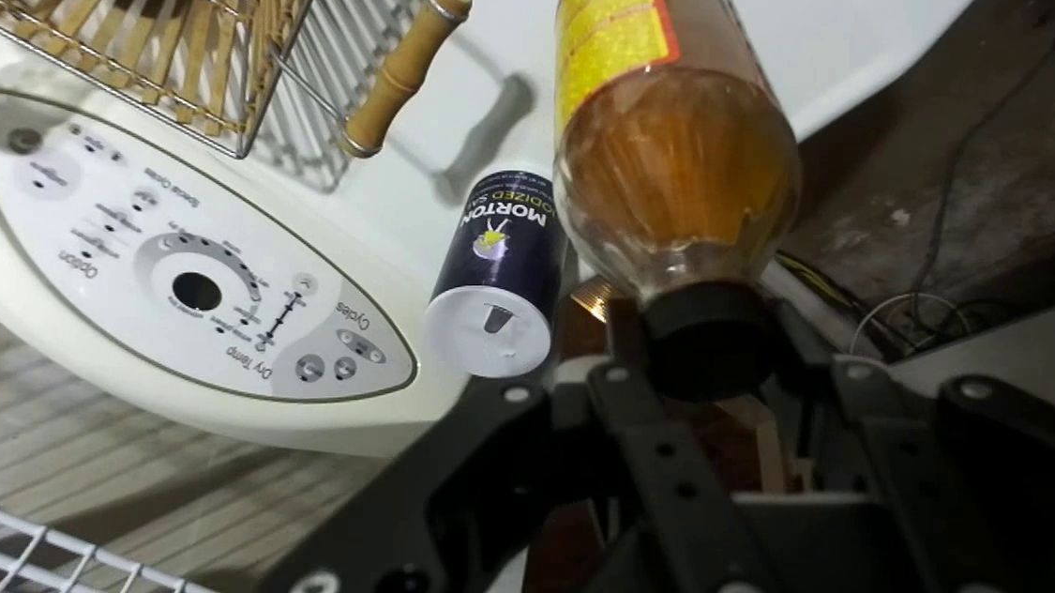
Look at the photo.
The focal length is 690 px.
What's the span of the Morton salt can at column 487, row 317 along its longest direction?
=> 0.151 metres
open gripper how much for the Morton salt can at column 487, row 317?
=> 0.078 metres
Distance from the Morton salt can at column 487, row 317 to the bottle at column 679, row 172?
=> 0.287 metres
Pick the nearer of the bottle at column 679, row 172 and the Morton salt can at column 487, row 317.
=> the bottle
